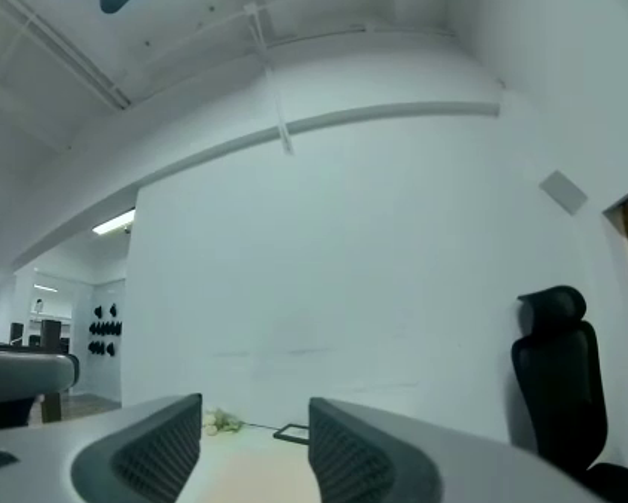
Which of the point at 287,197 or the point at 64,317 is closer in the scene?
the point at 287,197

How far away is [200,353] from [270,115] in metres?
1.294

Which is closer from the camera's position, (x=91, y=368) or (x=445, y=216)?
(x=445, y=216)

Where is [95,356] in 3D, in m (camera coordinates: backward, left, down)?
(-2.497, 3.826, 1.808)

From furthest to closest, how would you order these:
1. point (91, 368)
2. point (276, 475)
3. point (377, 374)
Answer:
point (91, 368) → point (377, 374) → point (276, 475)

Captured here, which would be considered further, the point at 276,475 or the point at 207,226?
the point at 207,226

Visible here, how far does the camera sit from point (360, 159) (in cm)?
106.4

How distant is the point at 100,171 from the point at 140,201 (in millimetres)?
786

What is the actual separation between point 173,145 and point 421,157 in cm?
143.4

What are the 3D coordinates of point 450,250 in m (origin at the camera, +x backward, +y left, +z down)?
(-0.870, -0.536, -0.015)

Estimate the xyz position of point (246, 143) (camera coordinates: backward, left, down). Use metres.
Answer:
(-1.179, 0.349, -0.613)

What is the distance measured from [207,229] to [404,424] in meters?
1.111

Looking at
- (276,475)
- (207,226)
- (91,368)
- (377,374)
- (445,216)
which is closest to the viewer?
(276,475)

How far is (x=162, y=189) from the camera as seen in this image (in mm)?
1176

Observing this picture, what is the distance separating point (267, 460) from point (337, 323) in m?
0.507

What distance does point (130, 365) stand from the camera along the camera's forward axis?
79.1cm

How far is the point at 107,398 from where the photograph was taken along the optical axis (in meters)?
2.226

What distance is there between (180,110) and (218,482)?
209.8 centimetres

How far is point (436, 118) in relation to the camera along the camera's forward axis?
1131mm

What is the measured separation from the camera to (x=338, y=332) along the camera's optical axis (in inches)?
31.30

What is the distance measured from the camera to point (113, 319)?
2727 millimetres

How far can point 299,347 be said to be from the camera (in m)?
0.784

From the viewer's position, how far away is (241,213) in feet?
3.365
